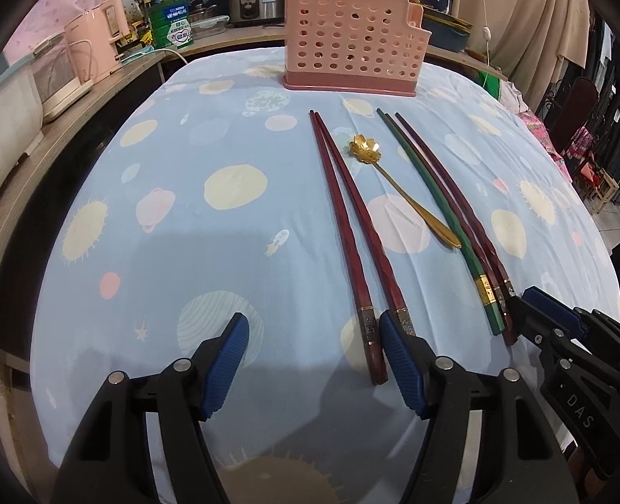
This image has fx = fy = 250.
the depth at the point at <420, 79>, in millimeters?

316 mm

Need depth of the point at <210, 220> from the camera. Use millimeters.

151 mm

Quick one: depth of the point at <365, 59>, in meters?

0.228 m

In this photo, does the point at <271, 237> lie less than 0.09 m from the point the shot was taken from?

No

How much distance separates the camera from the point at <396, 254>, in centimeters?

14.2 cm

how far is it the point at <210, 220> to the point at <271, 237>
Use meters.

0.044 m

